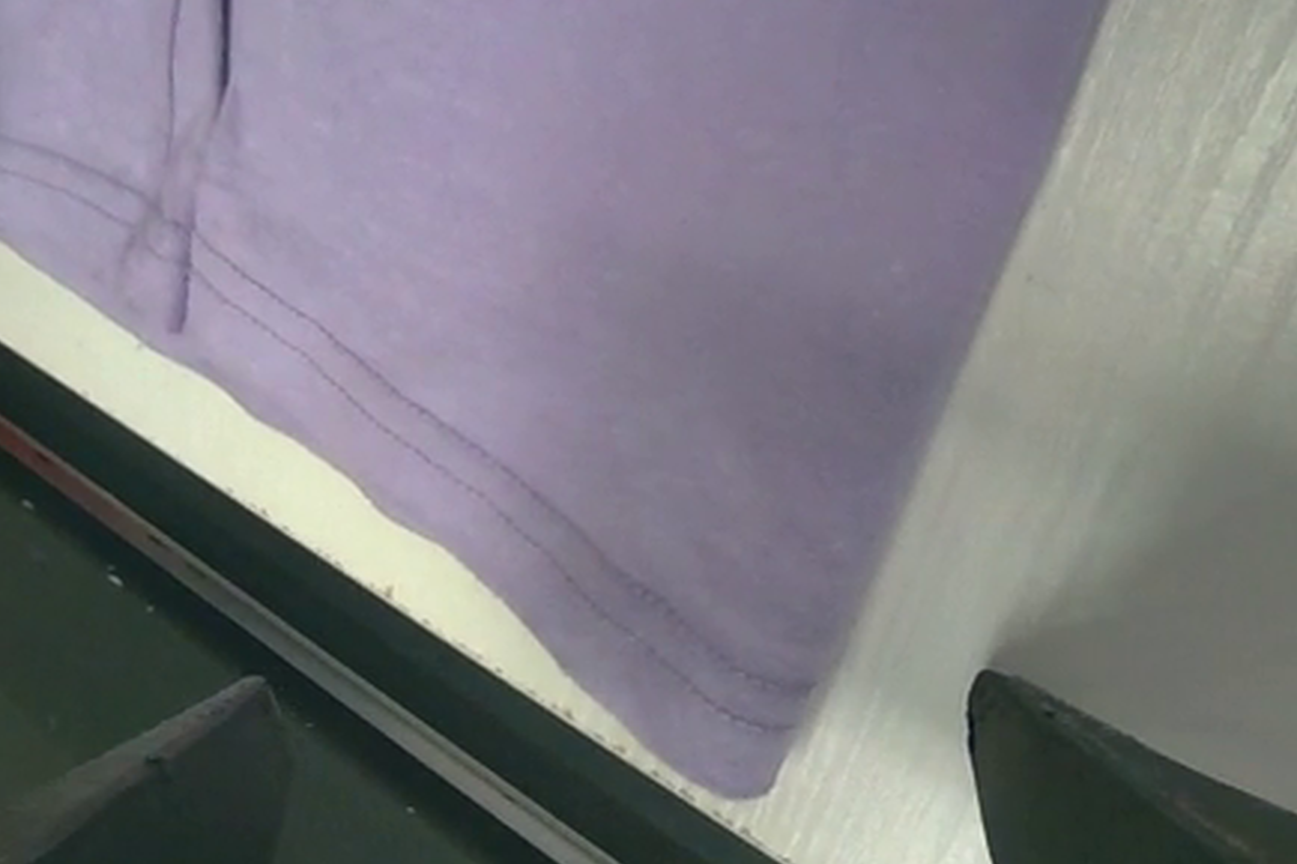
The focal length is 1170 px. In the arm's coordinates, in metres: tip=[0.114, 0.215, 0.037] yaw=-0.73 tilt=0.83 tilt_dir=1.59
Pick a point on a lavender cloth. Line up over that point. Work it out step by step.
Lavender cloth: pixel (596, 204)
Spot straight below the gripper: (745, 634)
Gap right in the image ≈ -0.026 m
Gap up in the image ≈ 0.060 m
Image right, in the arm's axes = (cos(yaw), sin(yaw)) = (cos(-0.73), sin(-0.73)) = (0.745, -0.667)
Image up, in the arm's axes = (-sin(yaw), cos(yaw)) = (0.667, 0.745)
Move = gap right × image right + gap up × image up = -0.026 × (0.745, -0.667) + 0.060 × (0.667, 0.745) = (0.021, 0.062) m
Target = tip + move = (0.114, 0.215) + (0.021, 0.062) = (0.135, 0.277) m
Distance to move = √(0.021² + 0.062²) = 0.065 m
Already lined up (within 0.02 m)? 0.065 ≥ 0.02, so no
